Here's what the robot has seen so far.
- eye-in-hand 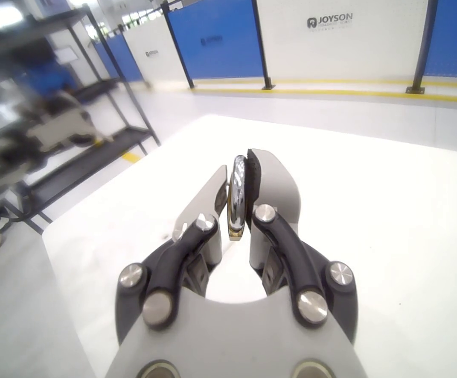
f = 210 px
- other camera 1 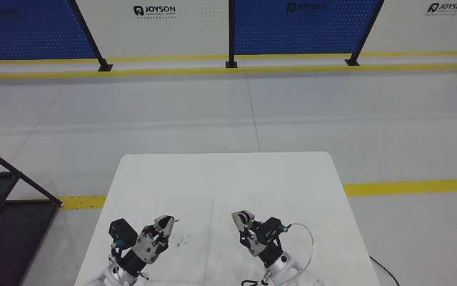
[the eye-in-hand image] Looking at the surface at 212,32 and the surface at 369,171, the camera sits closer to the surface at 369,171.
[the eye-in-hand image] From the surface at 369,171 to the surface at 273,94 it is 2.07 meters.
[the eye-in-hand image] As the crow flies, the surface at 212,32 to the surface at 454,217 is 2.98 meters.
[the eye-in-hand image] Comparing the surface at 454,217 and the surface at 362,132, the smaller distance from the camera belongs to the surface at 454,217.
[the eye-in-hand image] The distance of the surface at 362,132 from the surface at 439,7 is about 1.03 meters.
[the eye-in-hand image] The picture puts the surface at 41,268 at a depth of 1.39 meters.
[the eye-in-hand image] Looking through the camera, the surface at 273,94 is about 2.16 meters away.
